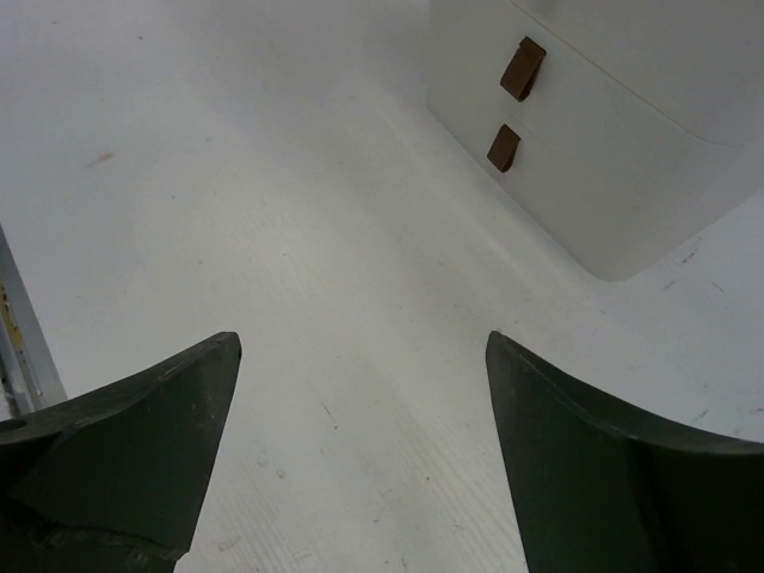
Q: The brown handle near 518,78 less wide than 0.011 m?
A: No.
